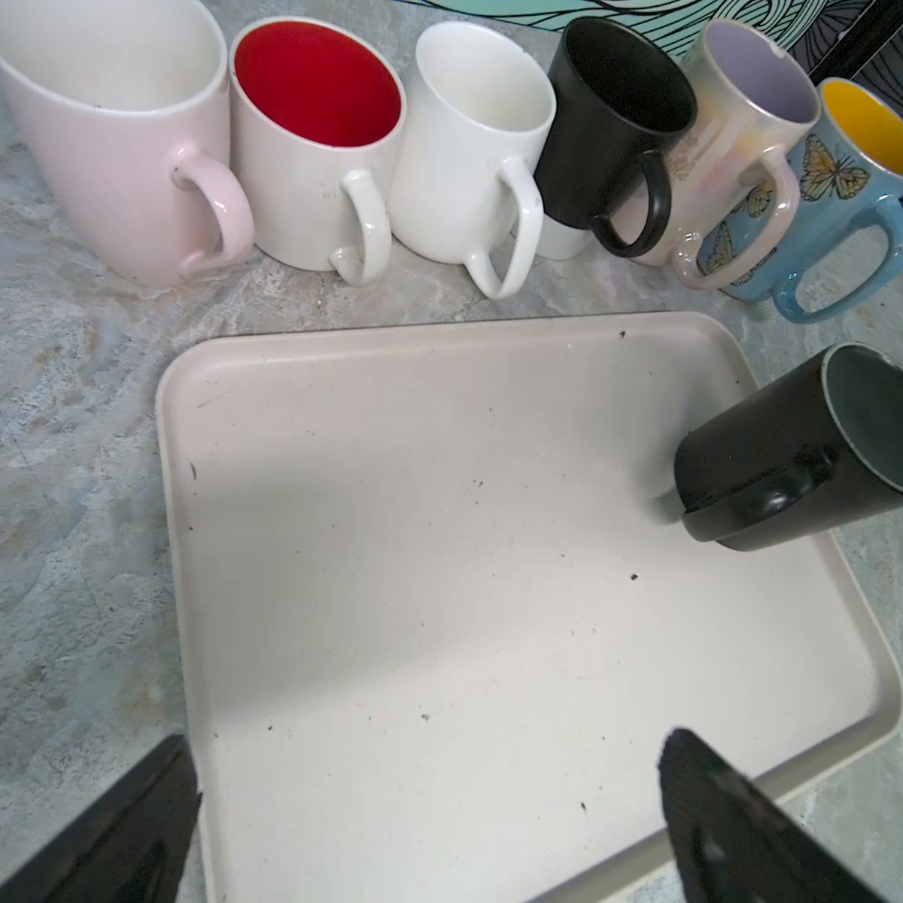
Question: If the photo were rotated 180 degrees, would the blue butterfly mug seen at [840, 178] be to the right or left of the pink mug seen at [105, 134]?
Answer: Left

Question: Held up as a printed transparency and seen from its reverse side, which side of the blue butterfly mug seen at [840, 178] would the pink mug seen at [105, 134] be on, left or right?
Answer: Right

